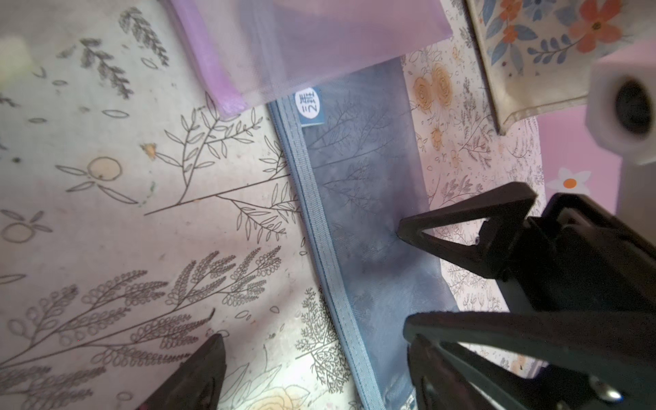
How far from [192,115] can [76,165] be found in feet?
0.133

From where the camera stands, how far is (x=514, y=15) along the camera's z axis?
0.250 metres

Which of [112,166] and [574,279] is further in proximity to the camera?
[574,279]

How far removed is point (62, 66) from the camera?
74mm

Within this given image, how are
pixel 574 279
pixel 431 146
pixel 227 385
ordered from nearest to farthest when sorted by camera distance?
pixel 227 385 < pixel 574 279 < pixel 431 146

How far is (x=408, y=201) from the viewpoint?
177 millimetres

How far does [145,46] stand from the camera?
8.7 cm

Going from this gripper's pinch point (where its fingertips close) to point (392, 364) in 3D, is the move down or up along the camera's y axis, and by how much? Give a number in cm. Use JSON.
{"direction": "down", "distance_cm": 4.7}

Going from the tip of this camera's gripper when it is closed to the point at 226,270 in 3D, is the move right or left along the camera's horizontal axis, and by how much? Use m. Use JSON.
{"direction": "left", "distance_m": 0.041}

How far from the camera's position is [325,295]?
0.129 m

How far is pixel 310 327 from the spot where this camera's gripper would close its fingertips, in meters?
0.029

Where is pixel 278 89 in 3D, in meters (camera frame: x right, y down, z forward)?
(-0.021, -0.059, 0.117)

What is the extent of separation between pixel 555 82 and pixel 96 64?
1.258 ft

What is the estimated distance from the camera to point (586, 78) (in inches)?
9.00

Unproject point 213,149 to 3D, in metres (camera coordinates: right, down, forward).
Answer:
(-0.046, -0.026, 0.100)

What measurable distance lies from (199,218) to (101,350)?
5.0 centimetres

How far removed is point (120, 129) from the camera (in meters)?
0.082

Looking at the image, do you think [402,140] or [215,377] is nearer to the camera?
[215,377]

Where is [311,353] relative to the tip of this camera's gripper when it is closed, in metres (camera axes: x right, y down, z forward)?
(-0.005, 0.020, 0.027)

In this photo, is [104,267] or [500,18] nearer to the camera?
[104,267]

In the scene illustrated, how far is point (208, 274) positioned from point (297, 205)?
51 millimetres

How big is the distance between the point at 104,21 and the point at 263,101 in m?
0.059

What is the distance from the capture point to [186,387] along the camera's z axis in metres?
0.068

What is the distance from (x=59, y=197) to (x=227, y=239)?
53mm

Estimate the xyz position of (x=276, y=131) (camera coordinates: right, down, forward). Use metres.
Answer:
(-0.022, -0.038, 0.116)

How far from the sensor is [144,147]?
0.086 metres

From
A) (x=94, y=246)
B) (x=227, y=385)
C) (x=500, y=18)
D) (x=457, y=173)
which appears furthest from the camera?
(x=500, y=18)
